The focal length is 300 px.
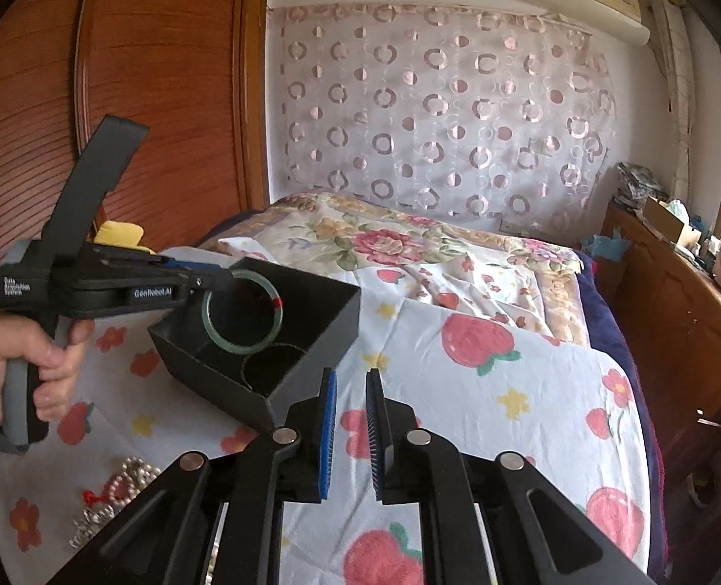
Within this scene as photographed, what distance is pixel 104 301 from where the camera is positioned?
104 mm

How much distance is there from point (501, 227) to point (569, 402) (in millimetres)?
1895

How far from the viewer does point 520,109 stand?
1.39 metres

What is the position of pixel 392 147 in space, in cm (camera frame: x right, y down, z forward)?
(21.6, -95.5, 181.0)

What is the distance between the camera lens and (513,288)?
866 millimetres

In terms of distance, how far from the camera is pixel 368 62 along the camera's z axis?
1.52m

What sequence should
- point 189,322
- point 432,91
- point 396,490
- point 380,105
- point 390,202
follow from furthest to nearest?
point 390,202 > point 380,105 > point 432,91 > point 189,322 > point 396,490

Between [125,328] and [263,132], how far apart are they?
2141mm

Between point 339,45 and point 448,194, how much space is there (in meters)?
1.28

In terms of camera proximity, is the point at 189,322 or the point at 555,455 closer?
the point at 555,455

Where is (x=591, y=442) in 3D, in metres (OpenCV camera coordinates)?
(0.194, 0.121, 0.172)

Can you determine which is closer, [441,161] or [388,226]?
[388,226]

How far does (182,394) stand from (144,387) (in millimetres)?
43

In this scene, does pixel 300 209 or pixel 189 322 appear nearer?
pixel 189 322

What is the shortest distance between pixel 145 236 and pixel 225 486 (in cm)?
103.7

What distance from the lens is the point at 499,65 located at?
4.212ft

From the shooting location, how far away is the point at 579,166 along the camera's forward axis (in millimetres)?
1400

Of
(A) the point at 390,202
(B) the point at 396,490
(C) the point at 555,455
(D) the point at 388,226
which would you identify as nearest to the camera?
(B) the point at 396,490

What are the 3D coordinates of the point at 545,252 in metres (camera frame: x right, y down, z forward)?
(0.745, -0.167, 1.045)

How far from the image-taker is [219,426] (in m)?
0.19

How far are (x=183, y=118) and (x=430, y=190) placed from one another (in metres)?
1.54

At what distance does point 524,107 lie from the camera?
54.11 inches

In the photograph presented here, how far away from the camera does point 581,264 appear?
38.44 inches
